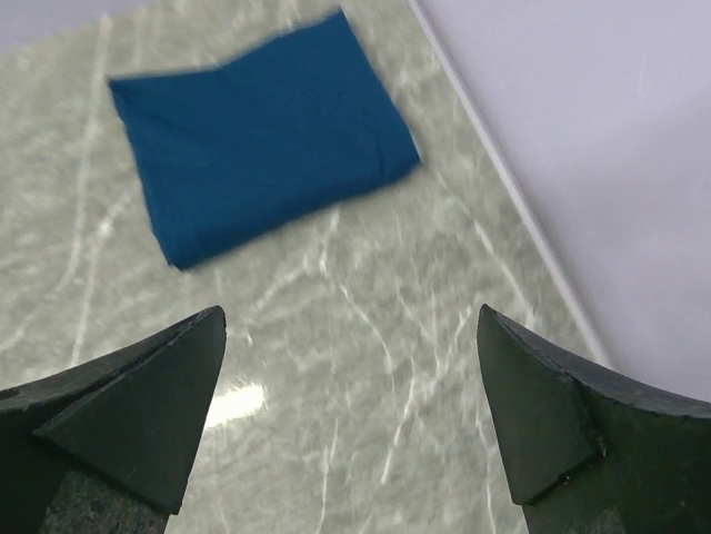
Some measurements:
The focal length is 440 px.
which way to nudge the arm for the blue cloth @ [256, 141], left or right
left

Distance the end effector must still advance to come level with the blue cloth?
0.256 metres

